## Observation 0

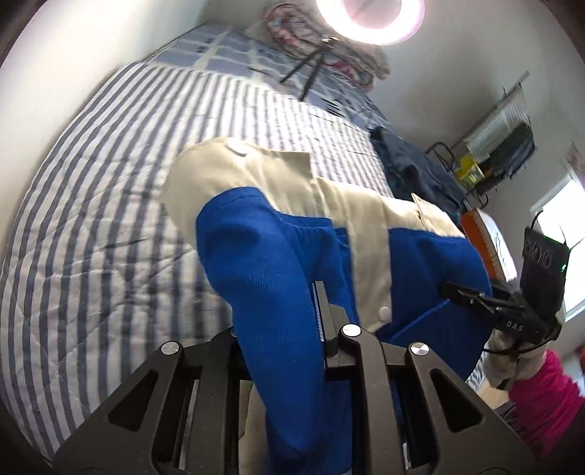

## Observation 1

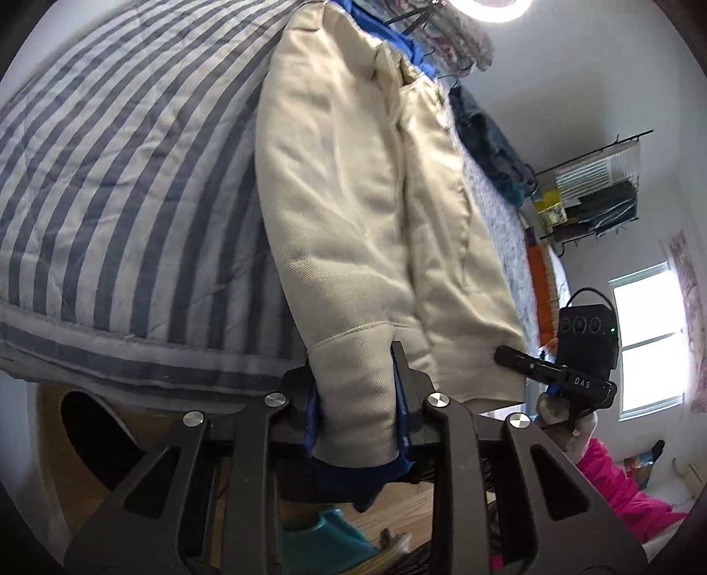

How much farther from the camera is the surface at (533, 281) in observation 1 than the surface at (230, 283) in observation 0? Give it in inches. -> 62.9
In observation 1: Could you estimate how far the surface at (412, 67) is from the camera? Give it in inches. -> 13.2
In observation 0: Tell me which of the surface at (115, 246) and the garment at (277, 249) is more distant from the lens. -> surface at (115, 246)
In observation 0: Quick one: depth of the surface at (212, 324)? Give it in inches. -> 6.6
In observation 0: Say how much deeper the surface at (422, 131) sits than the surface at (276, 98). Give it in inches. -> 55.1
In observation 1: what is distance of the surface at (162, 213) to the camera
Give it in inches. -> 4.9
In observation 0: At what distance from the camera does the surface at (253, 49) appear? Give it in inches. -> 25.6
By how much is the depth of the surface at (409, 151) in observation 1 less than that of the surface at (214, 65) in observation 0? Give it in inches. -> 6.2
